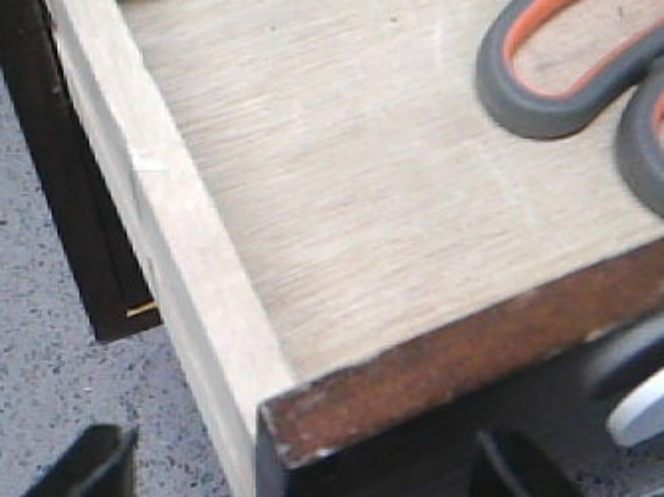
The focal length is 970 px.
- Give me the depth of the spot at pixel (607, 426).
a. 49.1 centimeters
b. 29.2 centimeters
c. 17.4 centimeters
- c. 17.4 centimeters
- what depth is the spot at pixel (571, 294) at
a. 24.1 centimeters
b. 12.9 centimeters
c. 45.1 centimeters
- b. 12.9 centimeters
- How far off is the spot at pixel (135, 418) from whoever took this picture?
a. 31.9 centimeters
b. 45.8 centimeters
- a. 31.9 centimeters
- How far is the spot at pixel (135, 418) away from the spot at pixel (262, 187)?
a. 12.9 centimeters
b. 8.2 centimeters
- a. 12.9 centimeters
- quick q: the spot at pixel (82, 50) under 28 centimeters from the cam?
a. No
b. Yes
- b. Yes
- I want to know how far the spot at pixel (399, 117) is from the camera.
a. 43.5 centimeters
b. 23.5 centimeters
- b. 23.5 centimeters
